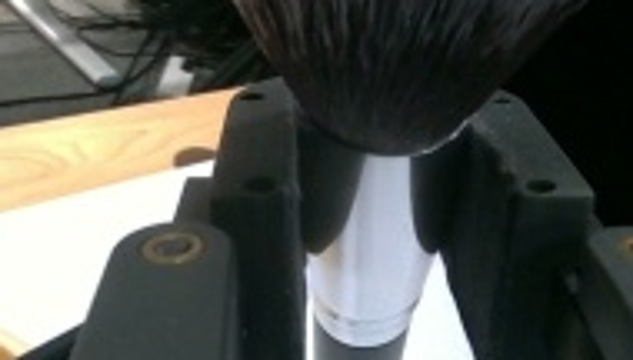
estimated 3D distance, pixel 98,98 to the brush at 368,191 (inches) = 70.2
estimated 3D distance, pixel 1,178 to pixel 238,48 (inches) = 60.7
estimated 3D distance, pixel 508,328 to pixel 68,8 (inches) = 87.8
estimated 3D distance, pixel 474,88 to pixel 404,51 (inches) = 0.4
